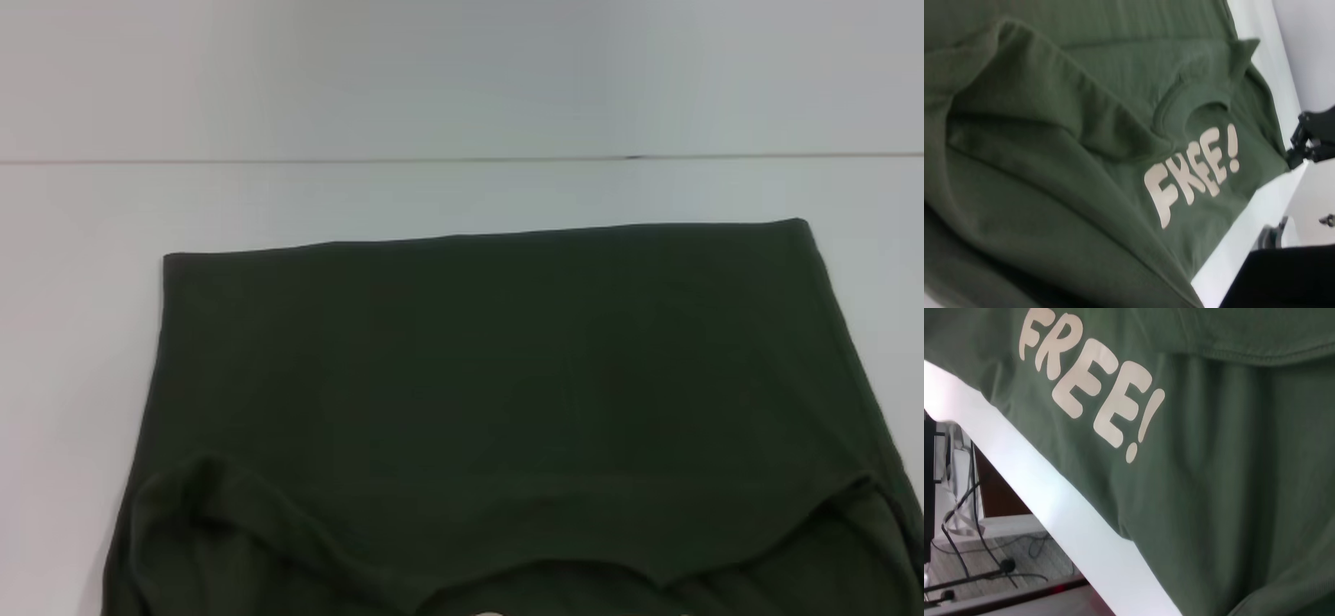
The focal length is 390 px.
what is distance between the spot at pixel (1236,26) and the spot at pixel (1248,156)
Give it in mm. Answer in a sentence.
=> That's roughly 201mm.
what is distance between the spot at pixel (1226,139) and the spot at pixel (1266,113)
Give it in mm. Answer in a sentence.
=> That's roughly 176mm.
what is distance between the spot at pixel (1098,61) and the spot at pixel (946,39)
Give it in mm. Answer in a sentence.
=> That's roughly 114mm.
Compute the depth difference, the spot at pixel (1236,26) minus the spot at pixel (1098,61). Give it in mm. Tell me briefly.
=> 291mm farther.
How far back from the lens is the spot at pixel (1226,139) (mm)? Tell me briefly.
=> Approximately 450mm.
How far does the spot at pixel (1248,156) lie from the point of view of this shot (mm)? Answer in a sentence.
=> I'd say 488mm.
